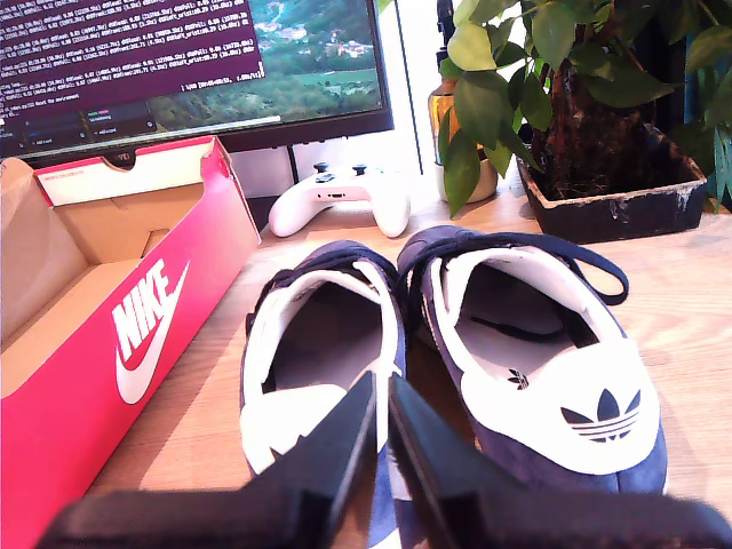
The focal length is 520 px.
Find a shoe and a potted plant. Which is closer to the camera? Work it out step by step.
Shoe: at (550, 376), depth: about 19.1 cm
Potted plant: at (603, 176), depth: about 47.4 cm
Depths: 19.1 < 47.4
Closer to the camera: shoe
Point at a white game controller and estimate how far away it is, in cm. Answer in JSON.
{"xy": [316, 193], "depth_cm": 55.2}
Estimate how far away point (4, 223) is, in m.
0.478
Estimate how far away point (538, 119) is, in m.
0.420
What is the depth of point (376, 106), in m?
0.426
